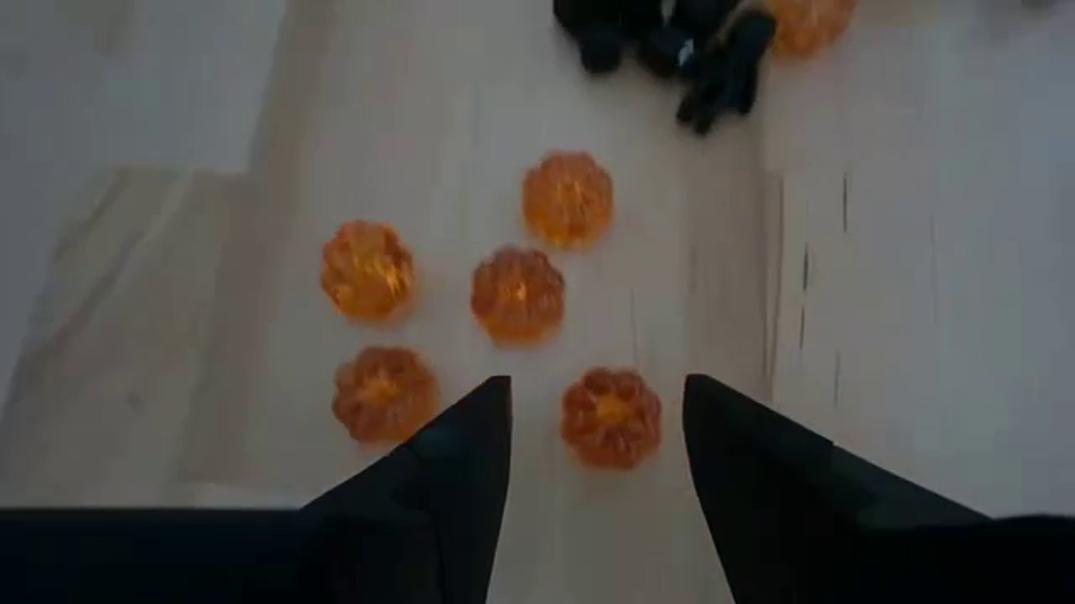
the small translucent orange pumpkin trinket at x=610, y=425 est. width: 2 centimeters.
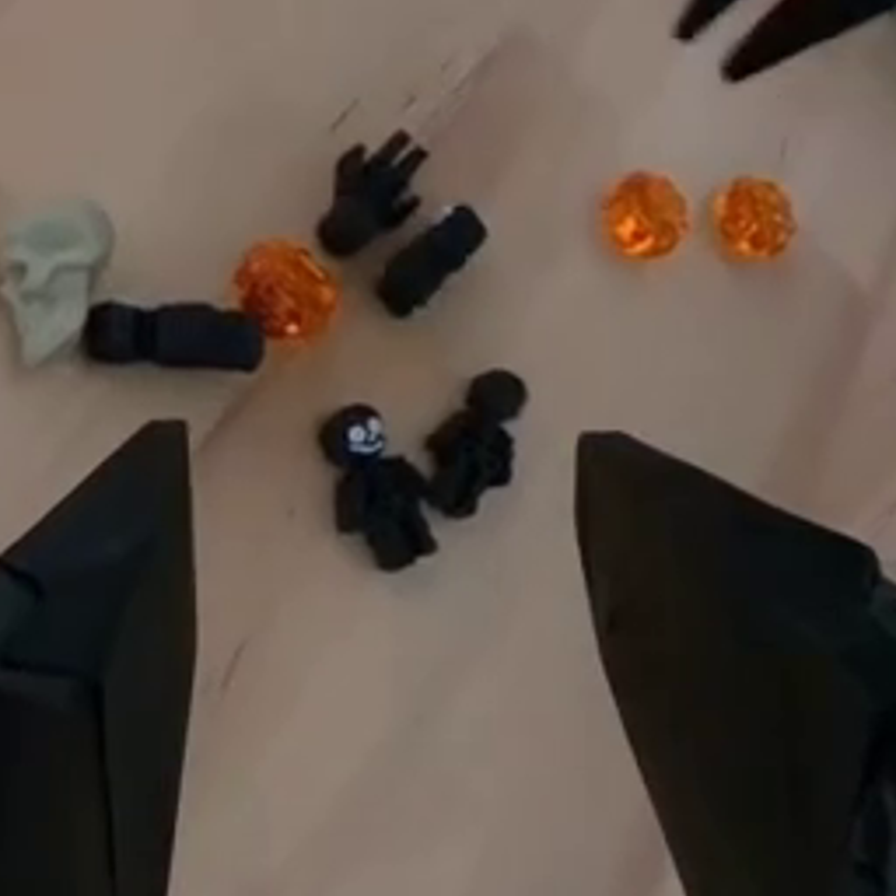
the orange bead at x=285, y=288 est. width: 2 centimeters.
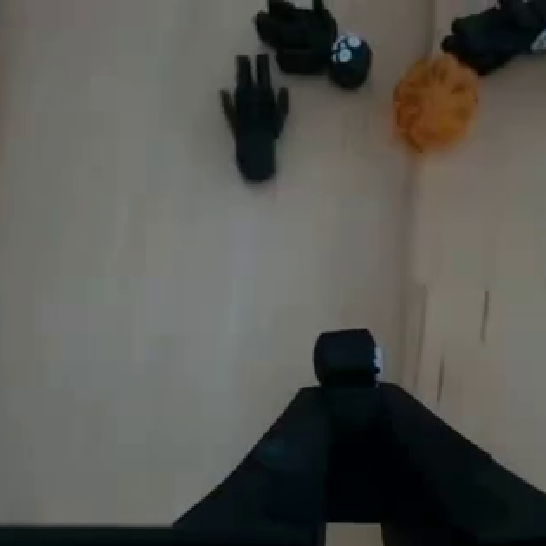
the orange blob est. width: 2 centimeters.
